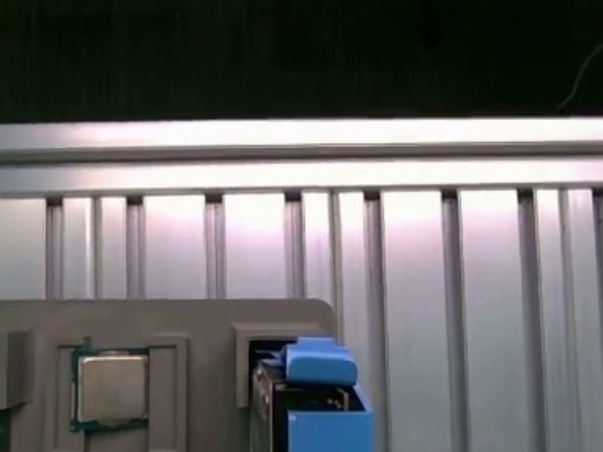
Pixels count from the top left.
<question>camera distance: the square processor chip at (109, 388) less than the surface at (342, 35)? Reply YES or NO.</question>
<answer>YES</answer>
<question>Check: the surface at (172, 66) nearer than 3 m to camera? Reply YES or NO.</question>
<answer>YES</answer>
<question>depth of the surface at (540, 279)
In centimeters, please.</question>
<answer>31.9</answer>
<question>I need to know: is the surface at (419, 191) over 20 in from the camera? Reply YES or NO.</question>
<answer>NO</answer>
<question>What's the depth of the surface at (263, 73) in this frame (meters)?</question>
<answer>1.162</answer>
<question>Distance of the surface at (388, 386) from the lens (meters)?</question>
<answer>0.303</answer>
